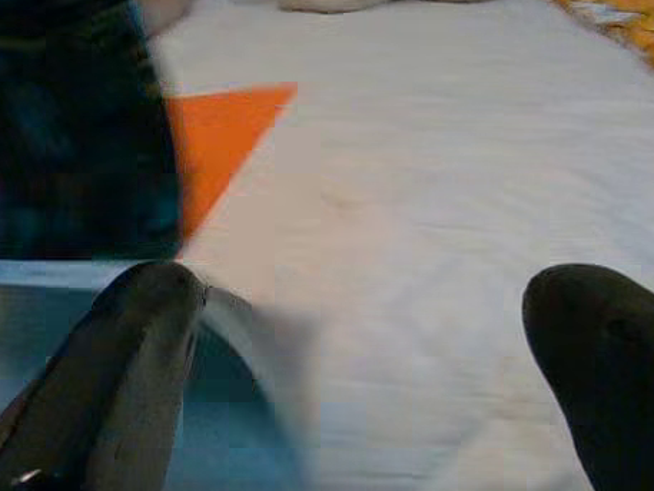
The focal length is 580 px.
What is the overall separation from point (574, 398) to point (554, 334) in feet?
0.034

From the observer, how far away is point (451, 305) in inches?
14.69

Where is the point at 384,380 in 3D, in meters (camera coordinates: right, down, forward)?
(0.033, 0.077, 0.335)

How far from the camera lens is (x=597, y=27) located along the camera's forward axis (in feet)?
2.969

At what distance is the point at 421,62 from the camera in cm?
82.3

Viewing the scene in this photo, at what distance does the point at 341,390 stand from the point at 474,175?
0.267m

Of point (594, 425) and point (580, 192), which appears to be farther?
point (580, 192)

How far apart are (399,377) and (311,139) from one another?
32.6 cm

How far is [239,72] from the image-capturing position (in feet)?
2.681

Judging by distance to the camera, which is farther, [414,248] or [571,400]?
[414,248]

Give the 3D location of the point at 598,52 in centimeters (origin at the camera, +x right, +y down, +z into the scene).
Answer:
(37.8, -26.9, 81.1)

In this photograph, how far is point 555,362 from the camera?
9.5 cm

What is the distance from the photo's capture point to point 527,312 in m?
0.105

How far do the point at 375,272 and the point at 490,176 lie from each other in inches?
7.01

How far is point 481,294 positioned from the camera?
14.98 inches

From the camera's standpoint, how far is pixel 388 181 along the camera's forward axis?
514 mm

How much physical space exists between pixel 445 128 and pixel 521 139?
0.078 m

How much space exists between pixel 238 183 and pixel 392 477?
11.44 inches

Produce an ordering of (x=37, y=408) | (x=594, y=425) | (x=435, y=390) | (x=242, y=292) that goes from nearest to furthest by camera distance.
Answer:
(x=37, y=408) → (x=594, y=425) → (x=435, y=390) → (x=242, y=292)

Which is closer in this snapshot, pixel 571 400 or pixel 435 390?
pixel 571 400

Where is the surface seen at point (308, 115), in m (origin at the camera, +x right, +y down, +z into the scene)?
(-0.022, -0.149, 0.666)

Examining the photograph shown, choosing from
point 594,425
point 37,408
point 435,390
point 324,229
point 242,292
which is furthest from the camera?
point 324,229

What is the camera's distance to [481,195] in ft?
1.603
